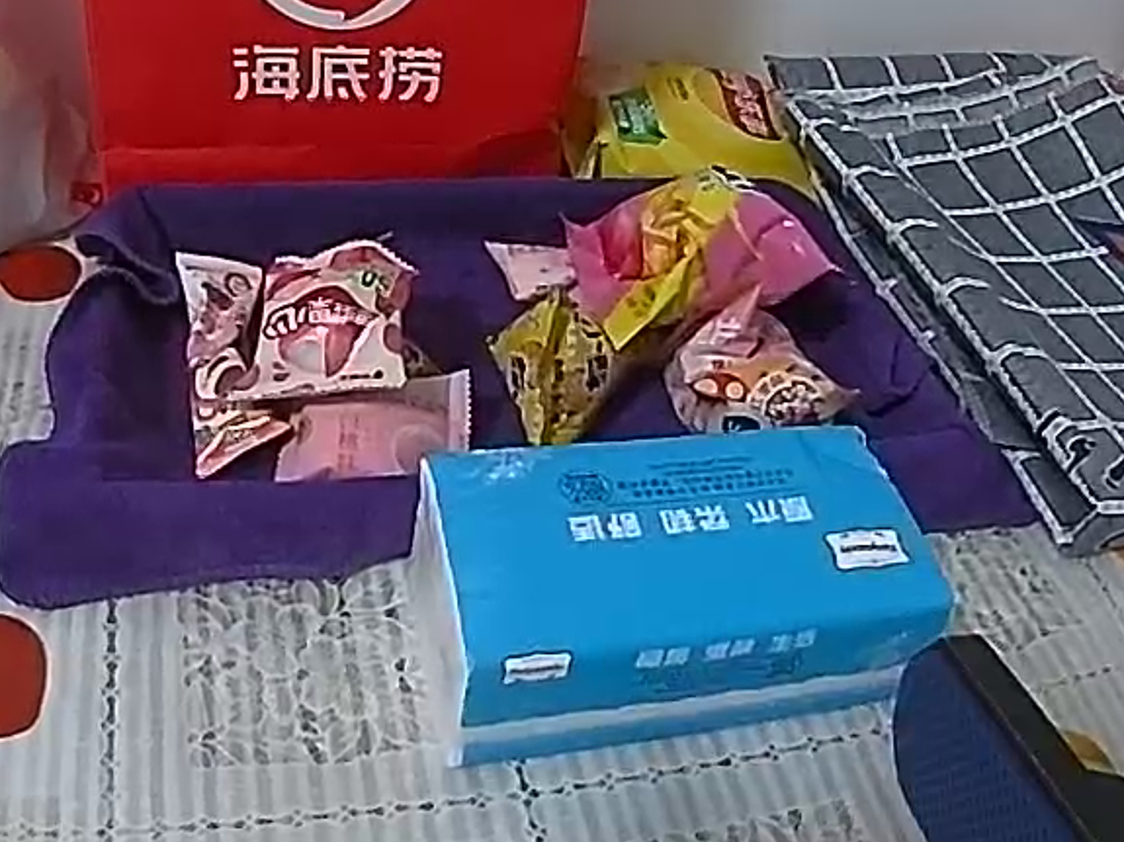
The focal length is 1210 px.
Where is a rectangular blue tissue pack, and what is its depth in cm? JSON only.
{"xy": [691, 579], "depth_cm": 33.7}
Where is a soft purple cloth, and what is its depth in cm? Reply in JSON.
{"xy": [104, 508], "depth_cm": 38.3}
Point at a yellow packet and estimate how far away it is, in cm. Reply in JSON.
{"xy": [636, 122], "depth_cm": 61.2}
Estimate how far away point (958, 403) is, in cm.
47.3
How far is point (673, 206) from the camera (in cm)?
48.7
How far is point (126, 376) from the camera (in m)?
0.45
